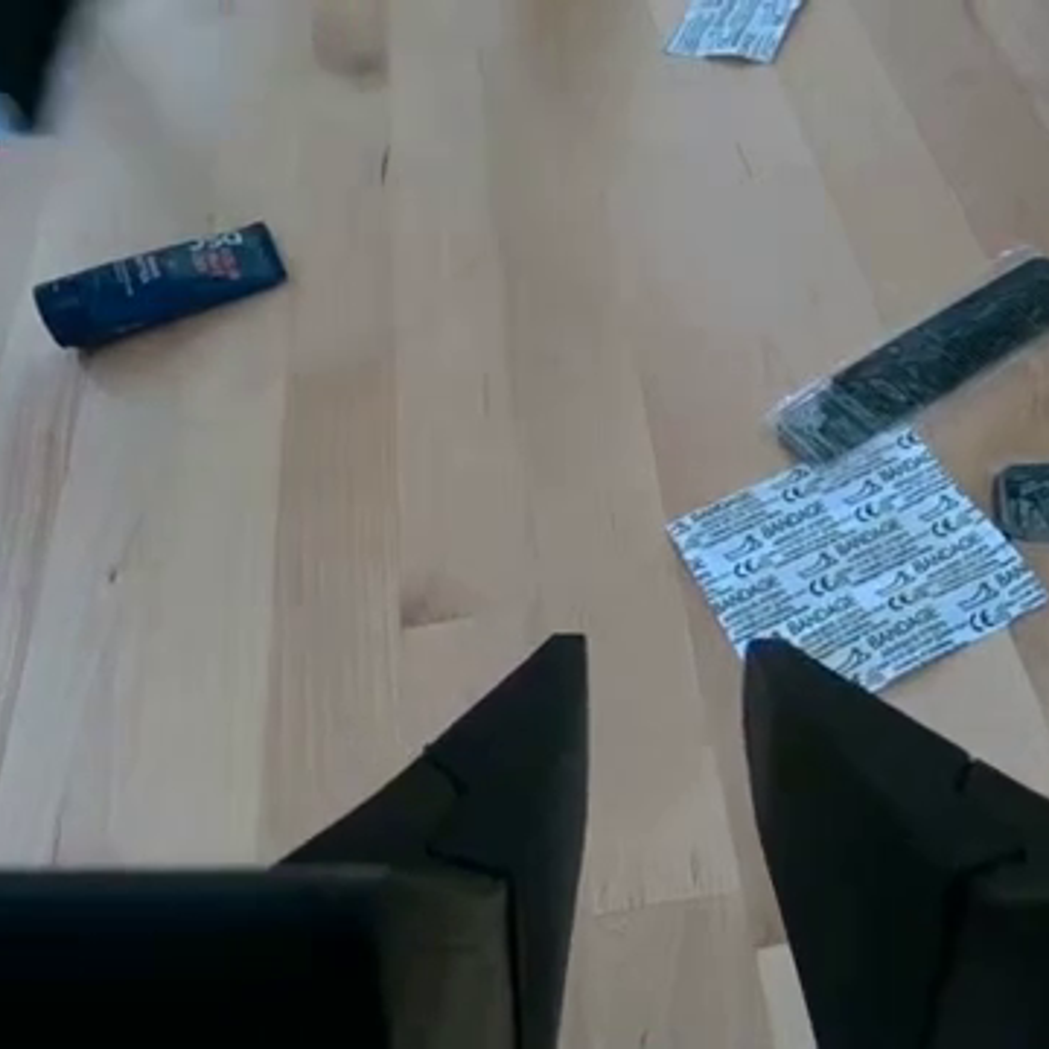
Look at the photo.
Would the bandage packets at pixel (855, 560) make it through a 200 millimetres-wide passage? Yes.
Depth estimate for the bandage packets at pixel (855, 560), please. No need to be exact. Around 0.30 metres.
